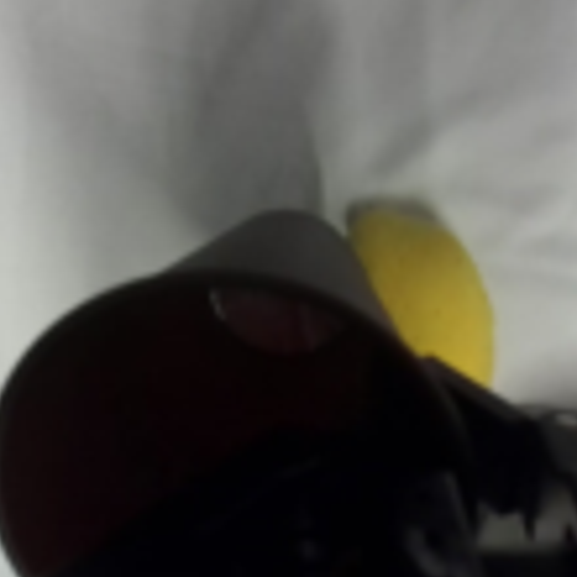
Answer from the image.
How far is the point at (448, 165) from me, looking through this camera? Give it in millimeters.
282 mm
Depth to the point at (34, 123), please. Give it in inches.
10.3 in
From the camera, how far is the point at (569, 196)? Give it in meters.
0.292 m
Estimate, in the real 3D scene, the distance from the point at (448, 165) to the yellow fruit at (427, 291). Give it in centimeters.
6.2 cm
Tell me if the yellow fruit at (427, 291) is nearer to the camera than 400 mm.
Yes
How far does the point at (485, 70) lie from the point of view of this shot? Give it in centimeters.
27.2 cm
